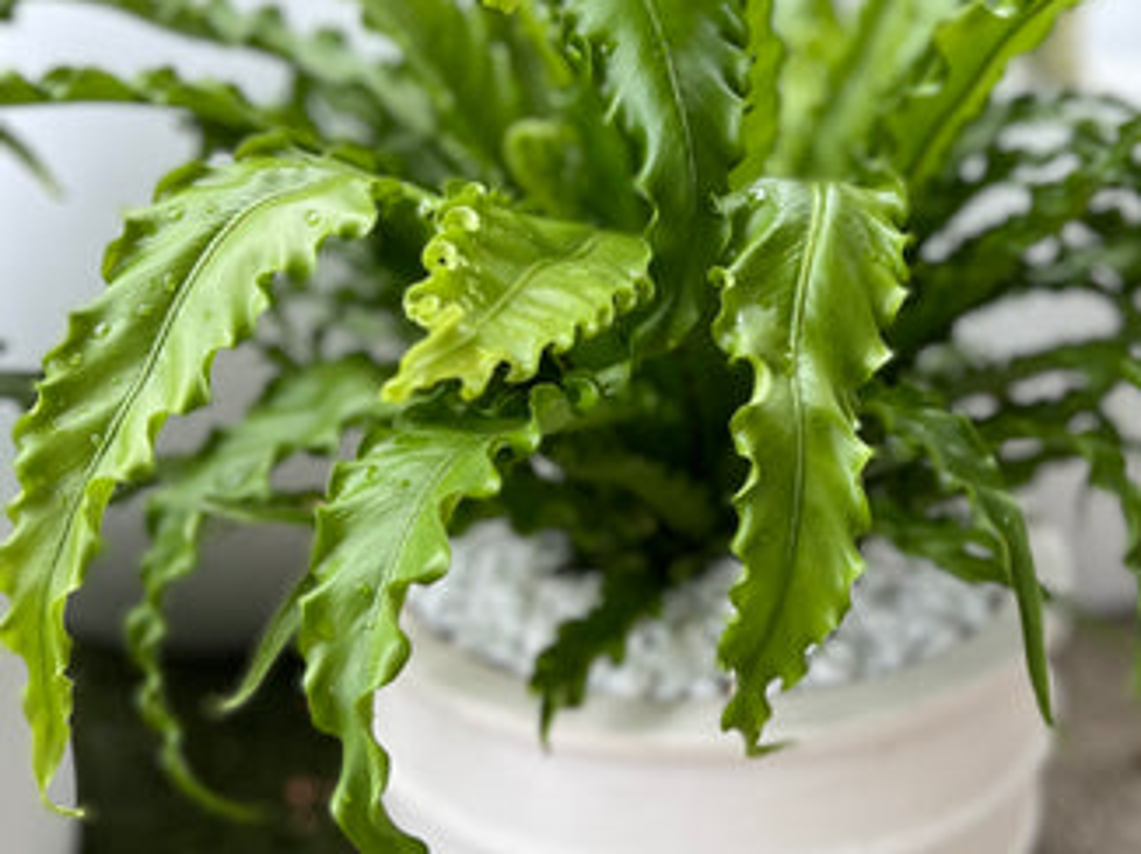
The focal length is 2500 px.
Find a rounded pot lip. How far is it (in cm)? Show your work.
Pixel: (701, 712)
Edges: (400, 684), (1030, 691)
Apparent span = sqrt((1030 - 400)**2 + (691 - 684)**2) = 630 px
Real span ~ 21.9 cm
Depth = focal length * real span / apparent span = 2500 * 21.9 / 630 = 86.9 cm
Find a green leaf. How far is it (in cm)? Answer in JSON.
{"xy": [376, 589], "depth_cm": 74.1}
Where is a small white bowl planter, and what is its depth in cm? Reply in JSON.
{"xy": [722, 845], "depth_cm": 86.6}
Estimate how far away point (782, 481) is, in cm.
73.2
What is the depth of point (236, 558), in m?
1.121
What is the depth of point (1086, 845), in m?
1.084
